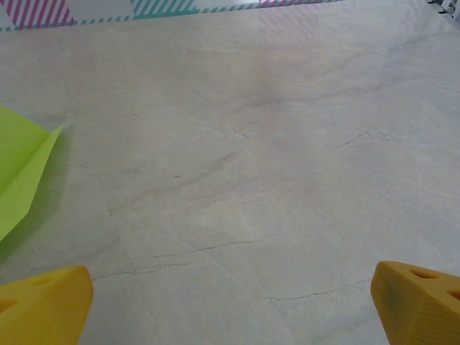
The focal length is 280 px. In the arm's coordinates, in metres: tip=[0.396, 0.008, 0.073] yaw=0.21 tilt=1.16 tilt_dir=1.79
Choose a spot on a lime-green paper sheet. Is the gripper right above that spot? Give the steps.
Lime-green paper sheet: pixel (26, 144)
Where the gripper would land: (234, 323)
Error right in the image ≈ -0.157 m
Error up in the image ≈ 0.124 m
Image right, in the arm's axes = (cos(yaw), sin(yaw)) = (cos(0.21), sin(0.21)) = (0.978, 0.208)
Image up, in the arm's axes = (-sin(yaw), cos(yaw)) = (-0.208, 0.978)
Move = error right * image right + error up * image up = -0.157 * (0.978, 0.208) + 0.124 * (-0.208, 0.978) = (-0.179, 0.089) m
New position = tip + move = (0.396, 0.008) + (-0.179, 0.089) = (0.217, 0.097) m
Distance to move = sqrt((-0.179)^2 + 0.089^2) = 0.200 m
Lined up (within 0.02 m)? 0.200 >= 0.02, so no
